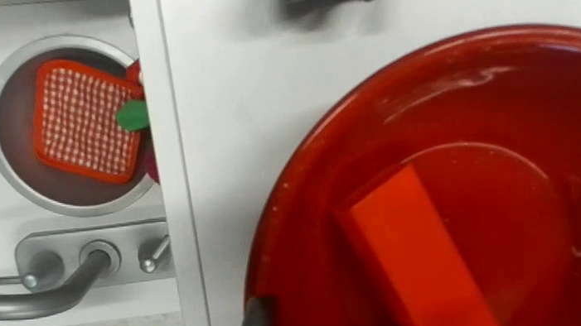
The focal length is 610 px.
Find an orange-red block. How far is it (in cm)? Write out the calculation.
Location: (391, 223)
Opposite edges: (393, 315), (469, 272)
Size in the image = √((469 - 393)² + (315 - 272)²) = 87 px
Real size ≈ 2.9 cm
Distance from the camera = focal length · real size / size in the image = 610 · 2.9 / 87 = 20.3 cm
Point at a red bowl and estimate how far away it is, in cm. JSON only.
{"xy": [572, 149], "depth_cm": 20.0}
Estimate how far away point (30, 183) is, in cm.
57.1
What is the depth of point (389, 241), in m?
0.194
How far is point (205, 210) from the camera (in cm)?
21.6
